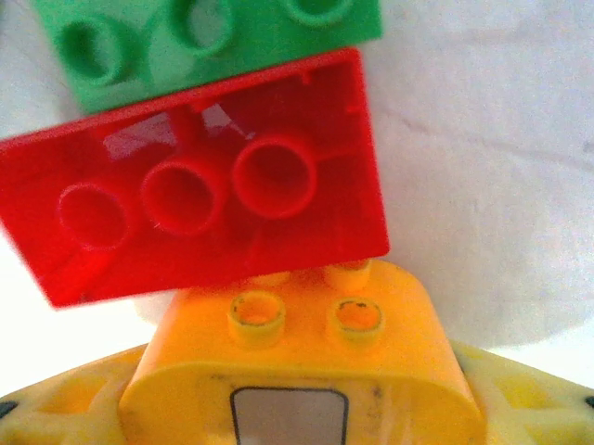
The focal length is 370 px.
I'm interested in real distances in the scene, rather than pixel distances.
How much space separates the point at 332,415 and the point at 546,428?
0.033 m

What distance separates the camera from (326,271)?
77 millimetres

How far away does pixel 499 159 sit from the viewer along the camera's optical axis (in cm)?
7.5

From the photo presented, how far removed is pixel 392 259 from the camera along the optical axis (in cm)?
8.6

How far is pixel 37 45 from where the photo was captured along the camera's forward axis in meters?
0.071

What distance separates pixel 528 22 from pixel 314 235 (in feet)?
0.177

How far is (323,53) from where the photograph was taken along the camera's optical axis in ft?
0.178

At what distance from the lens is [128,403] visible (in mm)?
63

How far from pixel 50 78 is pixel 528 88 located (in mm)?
94

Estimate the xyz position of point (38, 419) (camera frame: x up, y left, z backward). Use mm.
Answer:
(-31, 41, -58)

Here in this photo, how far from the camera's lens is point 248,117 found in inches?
2.51

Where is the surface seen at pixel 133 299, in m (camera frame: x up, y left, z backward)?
(-0.020, 0.042, -0.097)

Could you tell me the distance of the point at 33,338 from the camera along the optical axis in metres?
0.105

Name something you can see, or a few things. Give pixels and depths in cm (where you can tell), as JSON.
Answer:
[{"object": "green brick", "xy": [204, 37], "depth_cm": 5.5}, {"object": "orange brick", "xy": [297, 362], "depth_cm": 6.2}, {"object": "upturned red brick", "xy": [204, 176]}]

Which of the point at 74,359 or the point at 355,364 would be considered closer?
the point at 355,364

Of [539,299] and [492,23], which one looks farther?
[539,299]

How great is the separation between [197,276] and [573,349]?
9.8 cm
